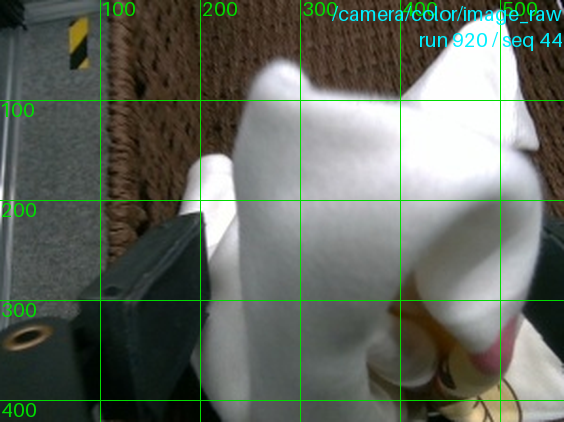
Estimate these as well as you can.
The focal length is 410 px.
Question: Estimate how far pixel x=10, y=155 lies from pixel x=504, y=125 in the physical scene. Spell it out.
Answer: One hundred ten centimetres.

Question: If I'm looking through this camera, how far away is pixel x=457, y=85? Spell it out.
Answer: Twenty centimetres.

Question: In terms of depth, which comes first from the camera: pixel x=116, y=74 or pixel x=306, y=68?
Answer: Pixel x=116, y=74.

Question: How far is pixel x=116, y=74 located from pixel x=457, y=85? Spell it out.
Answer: Sixteen centimetres.

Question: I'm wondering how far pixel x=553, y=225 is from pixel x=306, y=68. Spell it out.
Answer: Twenty-one centimetres.

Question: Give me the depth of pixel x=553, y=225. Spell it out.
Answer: Eight centimetres.

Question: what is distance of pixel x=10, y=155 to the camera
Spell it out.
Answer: One hundred centimetres.

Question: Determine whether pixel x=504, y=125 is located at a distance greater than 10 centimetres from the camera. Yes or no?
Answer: Yes.

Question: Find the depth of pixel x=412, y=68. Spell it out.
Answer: Twenty-six centimetres.

